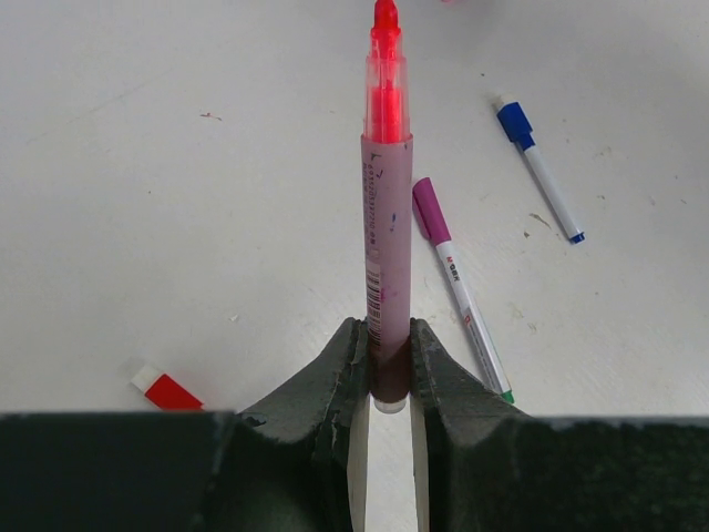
Question: What margin of depth does the blue cap near column 515, row 122 have over the pinkish pen near column 387, row 222 (mm)? Roughly is fine. Return JSON.
Answer: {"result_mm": 210}

Question: What margin of depth does the spot at column 336, row 123 have over the red-capped pen near column 166, row 389 (mm)? Roughly is fine. Return JSON.
Answer: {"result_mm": 68}

Question: What margin of depth does the spot at column 637, row 156 have over the magenta cap near column 431, row 211 (mm)? Roughly is fine. Return JSON.
Answer: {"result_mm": 56}

Question: Determine whether the spot at column 585, row 310 is positioned at a distance of less than 200 mm from the camera. Return JSON.
Answer: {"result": false}

